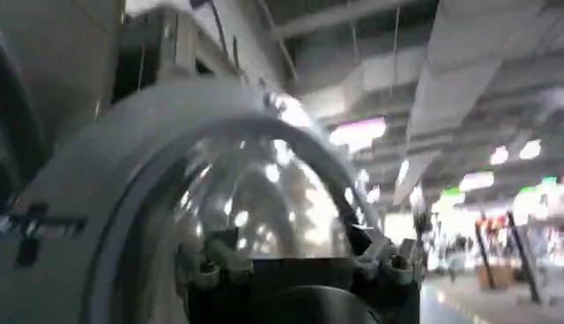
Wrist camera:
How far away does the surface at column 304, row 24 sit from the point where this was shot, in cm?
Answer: Roughly 412.2cm from the viewpoint.
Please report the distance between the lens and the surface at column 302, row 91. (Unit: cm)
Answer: I'd estimate 522.2cm.
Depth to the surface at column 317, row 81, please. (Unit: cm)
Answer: Maybe 518.7cm.
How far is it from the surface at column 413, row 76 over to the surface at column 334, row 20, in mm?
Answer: Looks like 2265mm.
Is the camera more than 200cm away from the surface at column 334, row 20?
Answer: yes
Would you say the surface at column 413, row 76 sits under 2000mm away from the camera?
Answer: no
